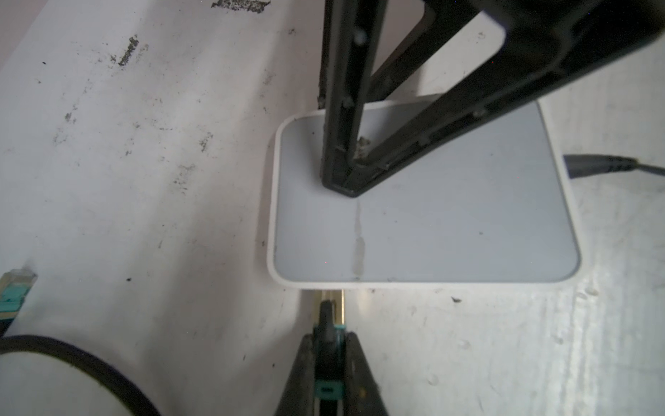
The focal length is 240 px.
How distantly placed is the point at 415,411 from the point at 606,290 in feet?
0.261

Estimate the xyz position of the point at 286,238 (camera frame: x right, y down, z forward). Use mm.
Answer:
(-17, 11, 91)

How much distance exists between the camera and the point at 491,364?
0.088m

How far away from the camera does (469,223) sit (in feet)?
0.282

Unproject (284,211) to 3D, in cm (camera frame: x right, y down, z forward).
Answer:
(-1.9, 0.1, 9.4)

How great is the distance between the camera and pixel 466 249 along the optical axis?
0.275 ft

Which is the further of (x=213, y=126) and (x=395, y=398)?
(x=213, y=126)

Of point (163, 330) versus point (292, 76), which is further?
point (292, 76)

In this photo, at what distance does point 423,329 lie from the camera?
95 millimetres

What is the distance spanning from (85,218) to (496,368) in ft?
0.724

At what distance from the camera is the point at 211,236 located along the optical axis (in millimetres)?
123

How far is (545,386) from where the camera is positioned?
8.4 cm

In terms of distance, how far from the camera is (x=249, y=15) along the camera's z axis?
0.162 metres

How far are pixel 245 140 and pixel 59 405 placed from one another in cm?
15.1

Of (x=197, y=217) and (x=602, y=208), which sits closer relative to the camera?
(x=602, y=208)

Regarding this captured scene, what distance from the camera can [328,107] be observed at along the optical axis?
2.61 inches

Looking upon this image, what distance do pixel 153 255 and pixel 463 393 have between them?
152mm
